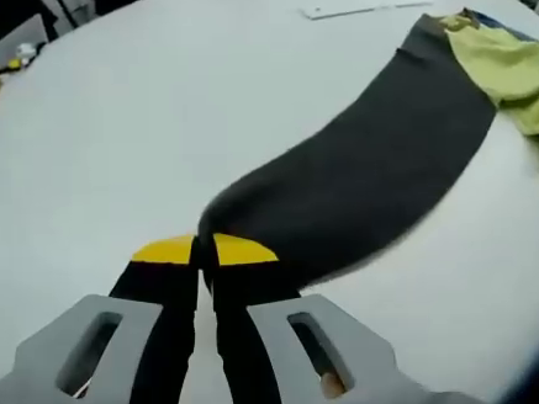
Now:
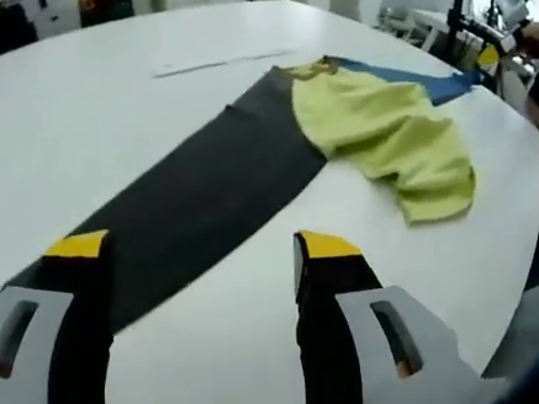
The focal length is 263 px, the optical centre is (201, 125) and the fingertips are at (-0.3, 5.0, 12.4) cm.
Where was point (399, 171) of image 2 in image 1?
out of view
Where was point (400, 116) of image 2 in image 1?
out of view
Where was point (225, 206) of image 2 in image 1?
[425, 150]
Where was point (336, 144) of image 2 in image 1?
[502, 97]
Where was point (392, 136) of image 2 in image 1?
out of view
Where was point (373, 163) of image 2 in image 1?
[527, 120]
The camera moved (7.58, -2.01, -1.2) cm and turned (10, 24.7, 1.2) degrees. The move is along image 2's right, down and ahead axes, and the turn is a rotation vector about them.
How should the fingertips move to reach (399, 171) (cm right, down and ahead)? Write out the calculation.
Match in image 1: out of view, so can't triangulate
Estimated depth: about 19.9 cm
Right of the camera: about 19.2 cm
Down from the camera: about 4.5 cm
Offset = (right, down, depth) - fingertips = (19.2, 4.5, 19.9) - (-0.3, 5.0, 12.4) = (19.5, -0.5, 7.5) cm
Between the fingers? no
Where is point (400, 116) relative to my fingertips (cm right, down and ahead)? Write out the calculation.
Match in image 1: out of view, so can't triangulate
Estimated depth: about 21.9 cm
Right of the camera: about 21.0 cm
Down from the camera: about -1.0 cm
Offset = (right, down, depth) - fingertips = (21.0, -1.0, 21.9) - (-0.3, 5.0, 12.4) = (21.3, -6.0, 9.5) cm
Between the fingers? no
